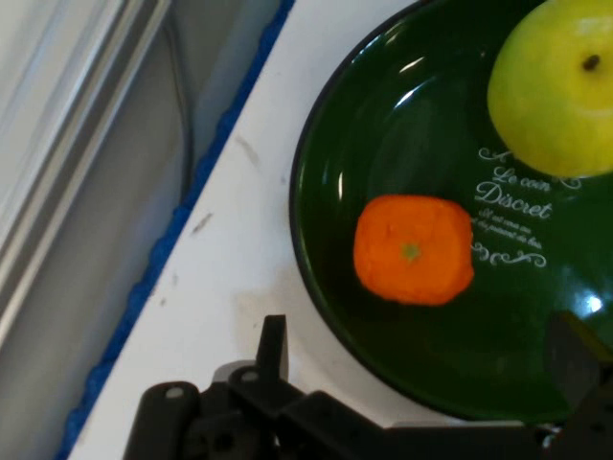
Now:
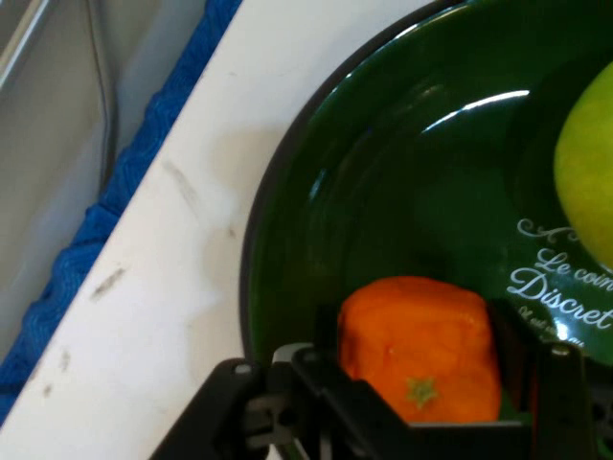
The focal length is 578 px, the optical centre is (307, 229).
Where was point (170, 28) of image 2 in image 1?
[233, 65]
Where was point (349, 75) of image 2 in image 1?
[353, 61]
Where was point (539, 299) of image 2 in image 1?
[497, 202]
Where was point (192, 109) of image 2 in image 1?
[252, 100]
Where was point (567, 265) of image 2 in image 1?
[515, 177]
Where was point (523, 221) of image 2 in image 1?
[482, 150]
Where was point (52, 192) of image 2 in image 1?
[146, 202]
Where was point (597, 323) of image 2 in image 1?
[539, 214]
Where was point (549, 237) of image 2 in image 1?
[501, 158]
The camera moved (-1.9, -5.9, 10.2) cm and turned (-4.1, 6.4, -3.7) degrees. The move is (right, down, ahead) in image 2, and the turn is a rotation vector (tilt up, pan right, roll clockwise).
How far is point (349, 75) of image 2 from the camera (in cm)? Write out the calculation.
Match in image 1: (353, 61)
Lens distortion: small
Without the rotation = (353, 61) rotated by (4.1, -6.4, 3.7) degrees = (301, 17)
Shift in y = 17 - 75 = -58 px
Pixels from centre = 17 - 229 = -212 px
Depth = (focal length * move down - pixels from centre * move ahead) / shift = (578 * (-5.9) - (-212) * 10.2) / (-58) = (-3410.2 - (-2162.4)) / (-58) = -1247.8 / (-58) = 21.5 cm
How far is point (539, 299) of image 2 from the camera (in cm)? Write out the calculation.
Match in image 1: (497, 202)
Lens distortion: small
Without the rotation = (497, 202) rotated by (4.1, -6.4, 3.7) degrees = (431, 172)
Shift in y = 172 - 299 = -127 px
Pixels from centre = 172 - 229 = -57 px
Depth = (focal length * move down - pixels from centre * move ahead) / shift = (578 * (-5.9) - (-57) * 10.2) / (-127) = (-3410.2 - (-581.4)) / (-127) = -2828.8 / (-127) = 22.3 cm
